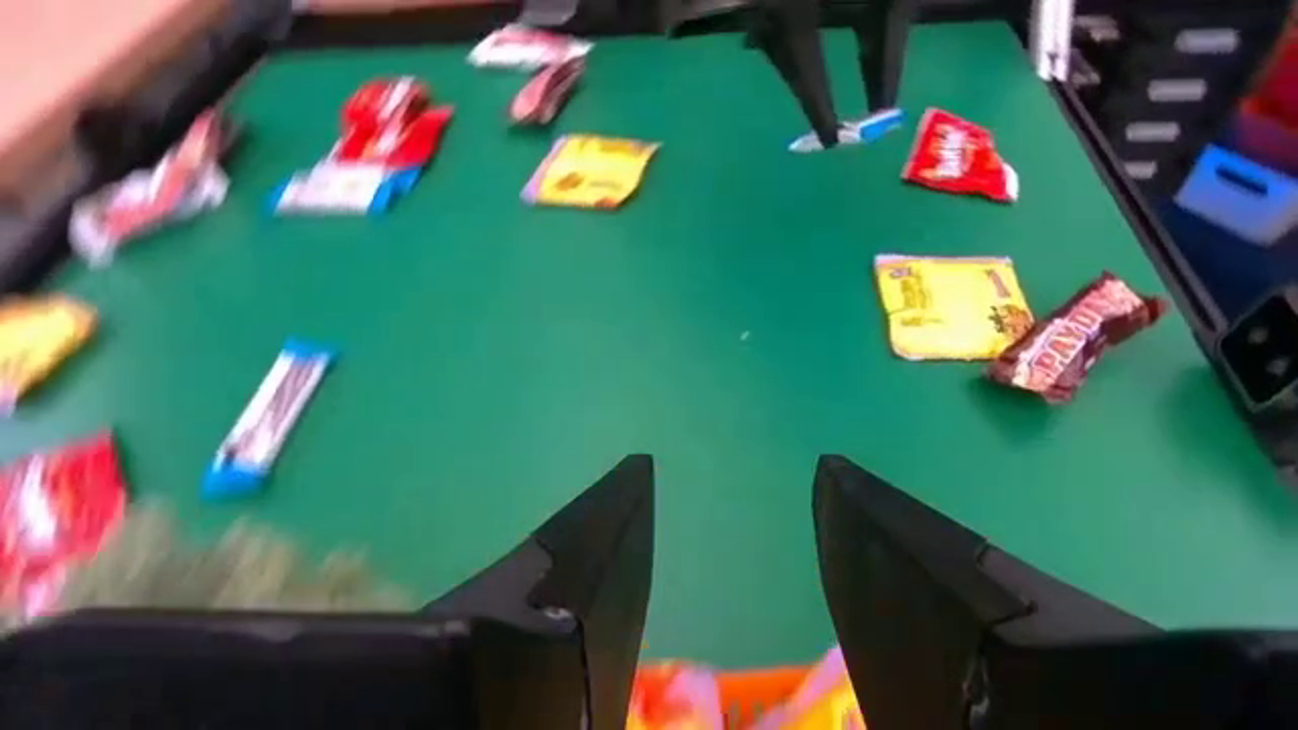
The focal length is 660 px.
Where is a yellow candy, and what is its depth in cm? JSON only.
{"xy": [954, 297], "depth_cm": 36.2}
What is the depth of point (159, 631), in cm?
3.6
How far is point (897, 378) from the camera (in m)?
0.340
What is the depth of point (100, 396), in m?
0.376
